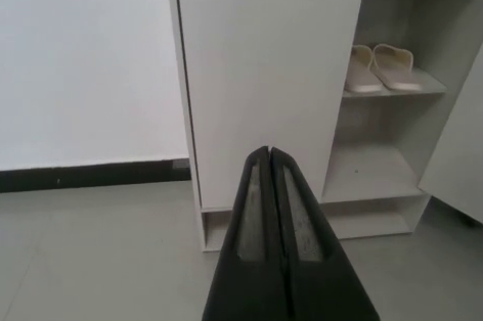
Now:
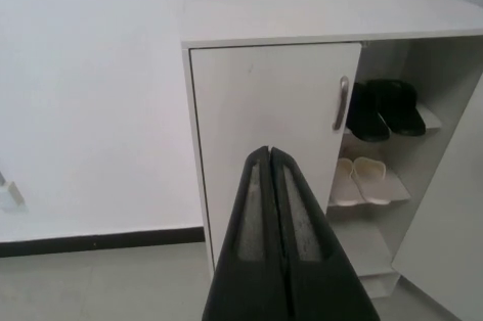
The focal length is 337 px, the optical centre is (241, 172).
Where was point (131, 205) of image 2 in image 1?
[99, 126]
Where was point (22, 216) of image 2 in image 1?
out of view
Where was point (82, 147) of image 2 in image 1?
[32, 36]
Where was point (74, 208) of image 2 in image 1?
[28, 127]
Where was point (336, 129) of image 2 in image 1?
out of view
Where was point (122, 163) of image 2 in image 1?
[84, 61]
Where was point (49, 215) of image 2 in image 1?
out of view
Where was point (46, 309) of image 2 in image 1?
out of view
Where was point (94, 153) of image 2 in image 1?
[48, 46]
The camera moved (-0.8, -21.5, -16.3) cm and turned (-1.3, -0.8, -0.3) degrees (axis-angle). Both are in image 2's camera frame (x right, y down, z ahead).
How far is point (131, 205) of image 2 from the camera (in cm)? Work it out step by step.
Match in image 1: (99, 126)
Lens distortion: small
With the camera's turn undone = (99, 126) rotated by (1.3, 0.8, 0.3) degrees = (104, 118)
Shift in y = 118 − 205 = -87 px
Pixels from centre = 118 − 172 = -54 px
Depth = (focal length × move down − pixels from centre × move ahead) ÷ shift = (337 × (-21.5) − (-54) × (-16.3)) ÷ (-87) = (-7245.5 − 880.2) ÷ (-87) = -8125.7 ÷ (-87) = 93.4 cm
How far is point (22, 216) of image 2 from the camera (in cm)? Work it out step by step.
Match in image 1: out of view, so can't triangulate
Estimated depth ≈ 91.2 cm
